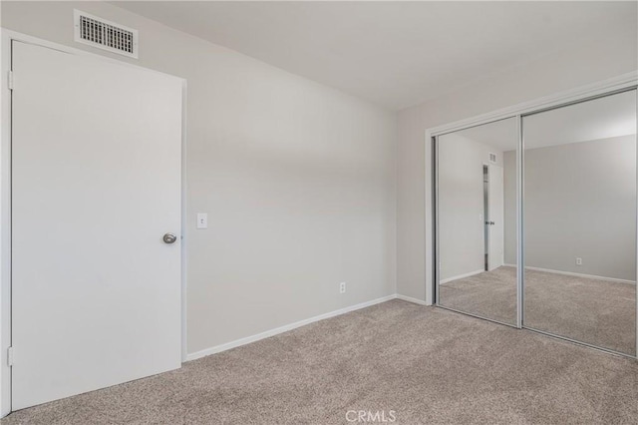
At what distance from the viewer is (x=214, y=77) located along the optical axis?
234 cm

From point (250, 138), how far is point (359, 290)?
217 centimetres

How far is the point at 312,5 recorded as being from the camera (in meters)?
1.90

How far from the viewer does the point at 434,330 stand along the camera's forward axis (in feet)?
9.00

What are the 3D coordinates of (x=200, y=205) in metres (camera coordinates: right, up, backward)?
(-0.95, 0.06, -2.25)

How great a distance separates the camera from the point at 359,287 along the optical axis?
3432 millimetres

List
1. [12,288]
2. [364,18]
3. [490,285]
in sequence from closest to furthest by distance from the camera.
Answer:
[12,288] → [364,18] → [490,285]

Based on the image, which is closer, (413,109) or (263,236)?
(263,236)

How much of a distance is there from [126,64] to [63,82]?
39 centimetres

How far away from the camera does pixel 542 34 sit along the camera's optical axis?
2211mm

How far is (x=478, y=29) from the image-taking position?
7.06 ft

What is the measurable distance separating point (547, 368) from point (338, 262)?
1949 mm

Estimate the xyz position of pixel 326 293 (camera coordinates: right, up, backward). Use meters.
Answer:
(0.08, -0.90, -3.10)

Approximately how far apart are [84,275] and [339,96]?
2.85m

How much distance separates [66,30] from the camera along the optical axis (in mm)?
1767

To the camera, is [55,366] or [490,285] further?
[490,285]

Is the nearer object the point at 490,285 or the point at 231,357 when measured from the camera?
the point at 231,357

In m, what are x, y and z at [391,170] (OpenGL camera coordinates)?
(0.99, 0.58, -3.82)

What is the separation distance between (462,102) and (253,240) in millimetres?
2758

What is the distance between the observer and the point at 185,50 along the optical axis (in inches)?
86.4

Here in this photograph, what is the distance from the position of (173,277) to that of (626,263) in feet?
11.7

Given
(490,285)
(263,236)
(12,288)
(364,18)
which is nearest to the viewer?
(12,288)

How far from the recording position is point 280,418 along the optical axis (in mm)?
1548
